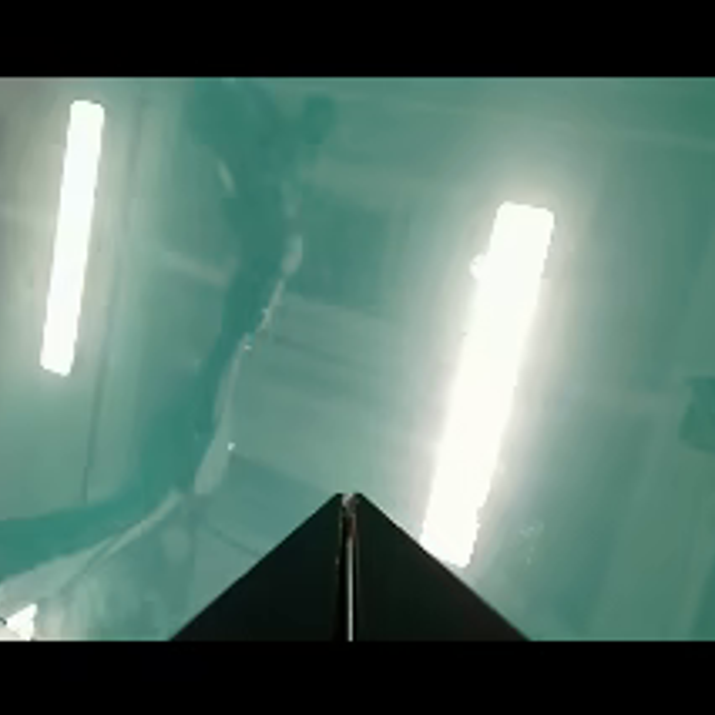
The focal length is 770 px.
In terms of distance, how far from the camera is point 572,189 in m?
0.363

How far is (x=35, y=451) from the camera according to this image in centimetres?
55.2

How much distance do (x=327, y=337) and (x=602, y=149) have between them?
6.50 inches

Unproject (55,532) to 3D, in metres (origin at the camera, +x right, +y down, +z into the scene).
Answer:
(-0.222, 0.129, 0.548)

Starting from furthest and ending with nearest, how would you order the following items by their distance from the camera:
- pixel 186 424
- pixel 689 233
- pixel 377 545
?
pixel 186 424, pixel 689 233, pixel 377 545

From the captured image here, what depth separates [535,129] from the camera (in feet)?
1.211

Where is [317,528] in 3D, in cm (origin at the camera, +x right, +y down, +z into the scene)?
(-0.8, 3.3, 14.5)

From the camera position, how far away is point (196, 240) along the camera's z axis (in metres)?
0.468

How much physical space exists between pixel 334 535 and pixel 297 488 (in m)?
0.308

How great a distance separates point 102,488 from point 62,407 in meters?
0.066

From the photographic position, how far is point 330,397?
42.8 cm

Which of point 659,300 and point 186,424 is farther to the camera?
point 186,424

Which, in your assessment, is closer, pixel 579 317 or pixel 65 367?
pixel 579 317

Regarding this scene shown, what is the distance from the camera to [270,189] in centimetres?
44.1

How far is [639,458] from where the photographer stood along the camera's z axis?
356 mm

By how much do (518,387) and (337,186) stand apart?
14.5 cm

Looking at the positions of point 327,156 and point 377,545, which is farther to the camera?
point 327,156

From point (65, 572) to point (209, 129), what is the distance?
33.0 cm

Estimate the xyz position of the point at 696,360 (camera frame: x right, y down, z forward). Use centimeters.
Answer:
(14.5, 0.2, 34.3)

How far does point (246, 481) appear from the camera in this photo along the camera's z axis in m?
0.461

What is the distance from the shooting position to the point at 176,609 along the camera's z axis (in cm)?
49.5

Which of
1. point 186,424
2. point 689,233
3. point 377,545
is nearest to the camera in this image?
point 377,545

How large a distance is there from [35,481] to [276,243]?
274 mm
